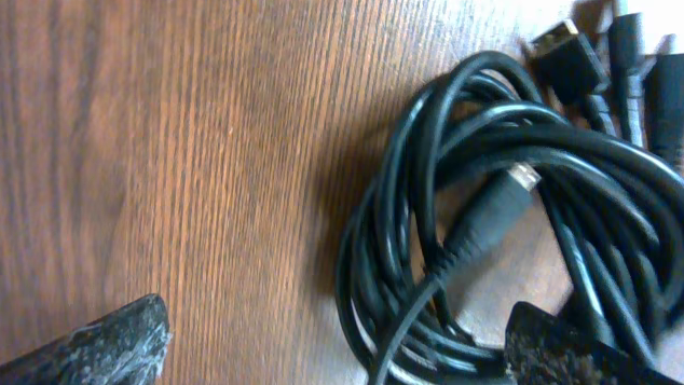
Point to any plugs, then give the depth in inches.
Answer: (586, 53), 4 inches
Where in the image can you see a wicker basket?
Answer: not in view
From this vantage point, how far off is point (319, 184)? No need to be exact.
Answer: 5 inches
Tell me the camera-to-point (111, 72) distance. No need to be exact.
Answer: 4 inches
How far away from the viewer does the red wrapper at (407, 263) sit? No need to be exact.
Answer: no red wrapper in this image
